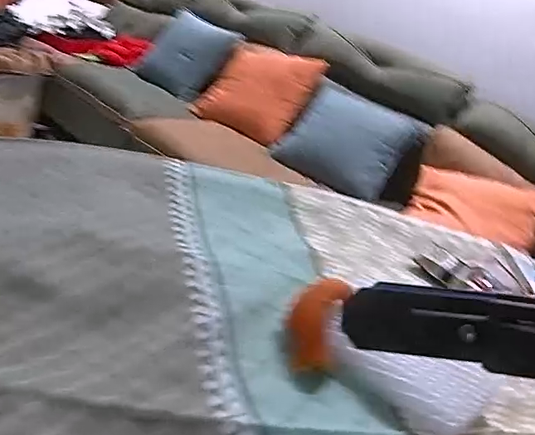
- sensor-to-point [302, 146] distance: 166.7 cm
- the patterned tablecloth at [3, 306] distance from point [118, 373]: 5.9 cm
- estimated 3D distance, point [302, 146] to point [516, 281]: 123.8 cm
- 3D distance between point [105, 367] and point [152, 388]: 2.1 cm
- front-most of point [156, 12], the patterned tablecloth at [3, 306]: The patterned tablecloth at [3, 306]
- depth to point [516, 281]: 47.0 cm
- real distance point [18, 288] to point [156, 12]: 259.9 cm
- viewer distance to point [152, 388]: 18.8 cm
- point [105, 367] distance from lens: 19.0 cm
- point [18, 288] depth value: 20.9 cm
